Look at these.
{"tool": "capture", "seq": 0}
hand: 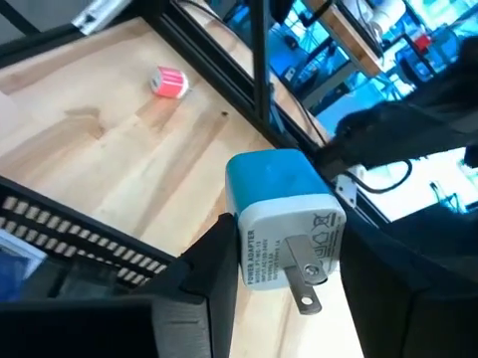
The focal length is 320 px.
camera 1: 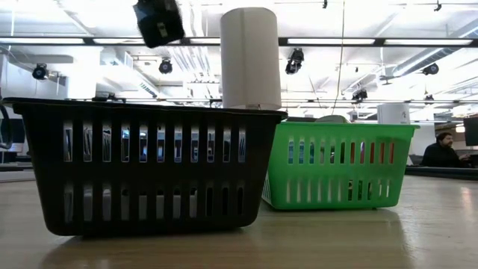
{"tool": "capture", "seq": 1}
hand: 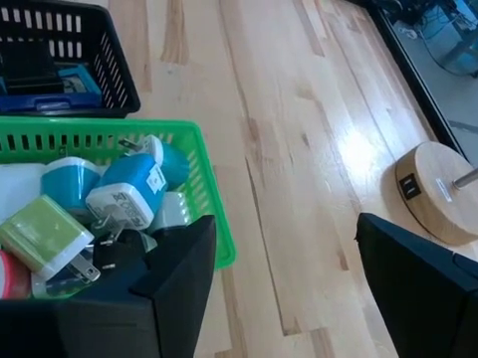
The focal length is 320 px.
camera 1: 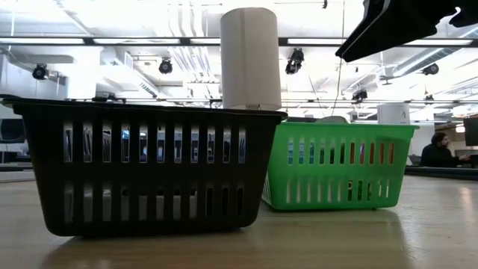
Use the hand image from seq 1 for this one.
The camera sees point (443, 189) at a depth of 14.9in.
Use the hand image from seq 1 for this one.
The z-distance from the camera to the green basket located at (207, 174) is 9.2in.
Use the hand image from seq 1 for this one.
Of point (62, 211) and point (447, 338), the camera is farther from point (62, 211).
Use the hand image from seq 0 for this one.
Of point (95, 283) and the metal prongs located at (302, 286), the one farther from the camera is point (95, 283).
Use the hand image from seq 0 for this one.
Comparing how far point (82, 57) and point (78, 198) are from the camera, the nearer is point (78, 198).
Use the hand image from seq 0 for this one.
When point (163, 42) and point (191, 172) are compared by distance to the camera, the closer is point (191, 172).
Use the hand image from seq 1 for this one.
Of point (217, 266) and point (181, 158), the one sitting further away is point (181, 158).
